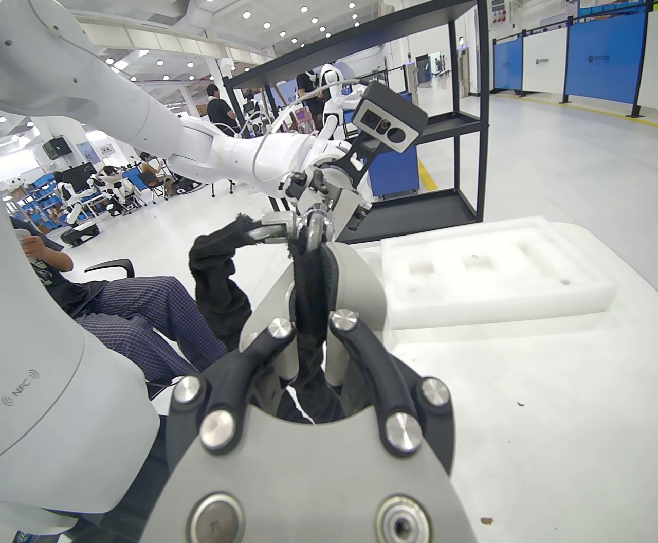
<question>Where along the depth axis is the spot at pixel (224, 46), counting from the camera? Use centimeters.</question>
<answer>521.2 cm</answer>
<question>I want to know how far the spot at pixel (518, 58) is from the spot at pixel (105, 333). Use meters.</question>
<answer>4.426 m</answer>
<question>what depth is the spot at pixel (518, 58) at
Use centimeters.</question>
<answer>257.0 cm</answer>
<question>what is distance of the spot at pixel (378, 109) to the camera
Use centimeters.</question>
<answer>22.2 cm</answer>
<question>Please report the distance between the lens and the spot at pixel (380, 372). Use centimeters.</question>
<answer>6.7 cm</answer>
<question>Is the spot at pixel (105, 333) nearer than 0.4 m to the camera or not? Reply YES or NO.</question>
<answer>NO</answer>
